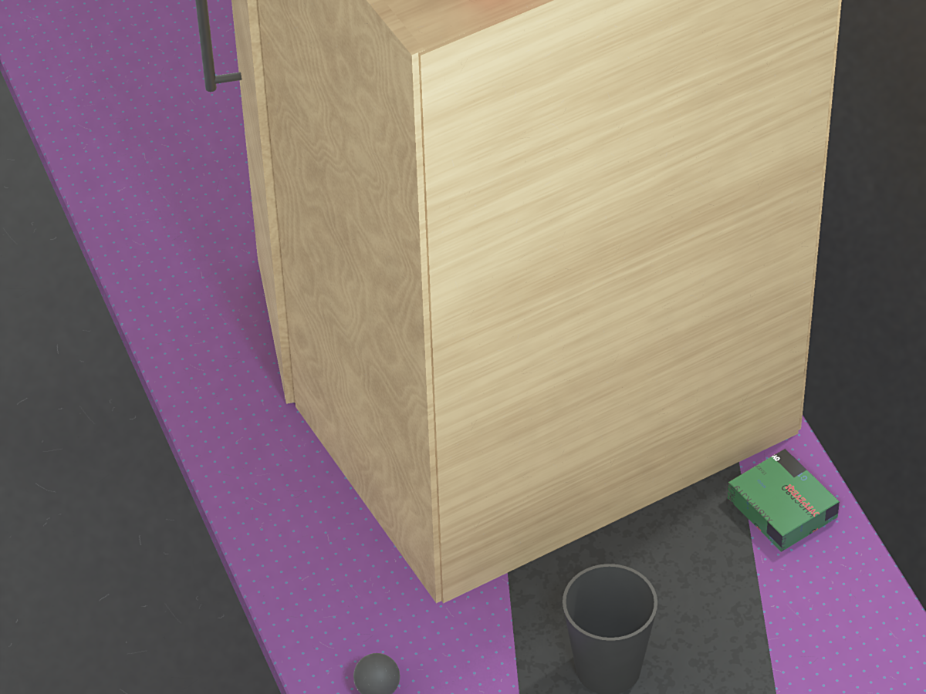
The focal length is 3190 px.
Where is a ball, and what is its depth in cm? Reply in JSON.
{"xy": [376, 675], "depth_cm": 290.3}
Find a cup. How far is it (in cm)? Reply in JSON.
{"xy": [609, 625], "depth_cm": 295.0}
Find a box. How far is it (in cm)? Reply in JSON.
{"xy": [782, 500], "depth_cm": 304.2}
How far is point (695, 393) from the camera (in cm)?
298.6
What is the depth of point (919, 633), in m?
2.969
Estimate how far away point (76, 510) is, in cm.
402.5
